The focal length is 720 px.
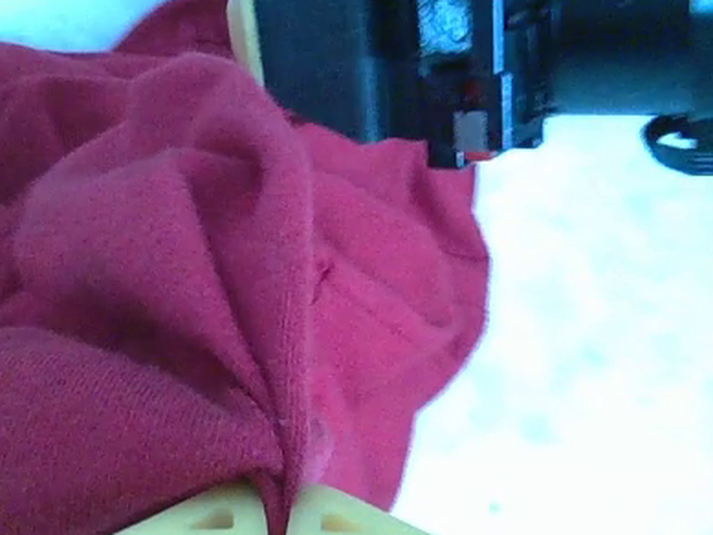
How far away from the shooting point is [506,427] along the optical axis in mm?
376

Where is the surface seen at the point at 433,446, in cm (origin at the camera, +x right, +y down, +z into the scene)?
(3.5, 8.4, 34.6)

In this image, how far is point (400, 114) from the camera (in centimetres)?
18.1

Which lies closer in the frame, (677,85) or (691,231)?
(677,85)

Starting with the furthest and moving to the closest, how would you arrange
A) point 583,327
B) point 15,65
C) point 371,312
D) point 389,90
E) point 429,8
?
point 583,327, point 371,312, point 15,65, point 389,90, point 429,8

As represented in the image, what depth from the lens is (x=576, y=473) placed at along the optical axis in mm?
392

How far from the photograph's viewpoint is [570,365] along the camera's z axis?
417 mm

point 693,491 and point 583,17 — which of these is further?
point 693,491

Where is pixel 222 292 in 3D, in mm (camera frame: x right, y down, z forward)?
(-19, 3, 100)

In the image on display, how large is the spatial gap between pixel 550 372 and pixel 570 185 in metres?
0.13

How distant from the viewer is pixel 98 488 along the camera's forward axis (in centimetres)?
8.8

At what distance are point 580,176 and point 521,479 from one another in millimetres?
206

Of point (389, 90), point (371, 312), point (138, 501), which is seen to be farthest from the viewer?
point (371, 312)

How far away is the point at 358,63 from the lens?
0.570 ft

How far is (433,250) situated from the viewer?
31.3cm

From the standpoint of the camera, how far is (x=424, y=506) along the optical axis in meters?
0.33

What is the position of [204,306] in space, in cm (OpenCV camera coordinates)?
(-2.1, 0.5, 9.7)

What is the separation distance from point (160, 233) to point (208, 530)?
0.149 feet

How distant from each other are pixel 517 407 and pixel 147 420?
31.8cm

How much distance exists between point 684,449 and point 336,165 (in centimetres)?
28.2

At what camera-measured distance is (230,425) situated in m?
0.09

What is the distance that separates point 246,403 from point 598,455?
357 millimetres

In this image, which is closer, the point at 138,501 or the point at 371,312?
the point at 138,501
